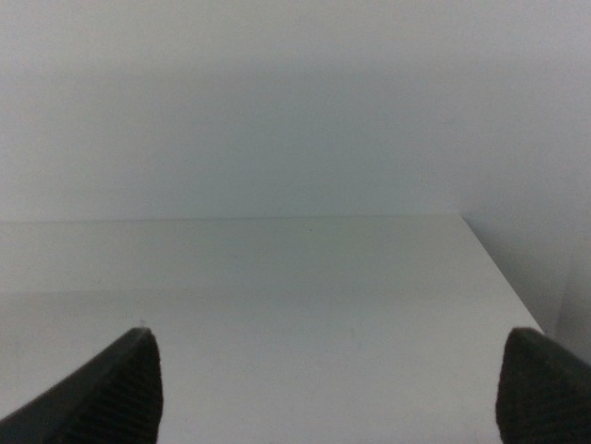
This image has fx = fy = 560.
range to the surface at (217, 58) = 59 centimetres
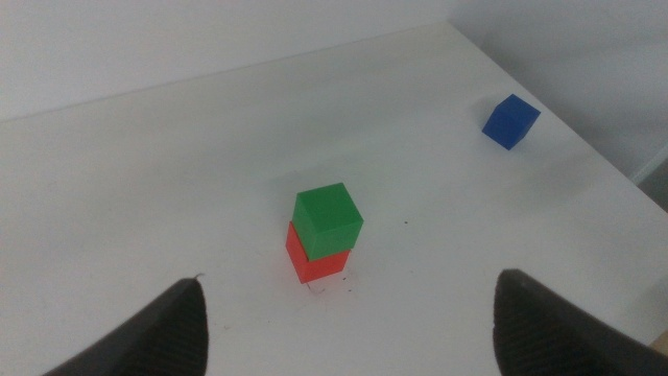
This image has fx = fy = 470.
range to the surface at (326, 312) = 50 centimetres
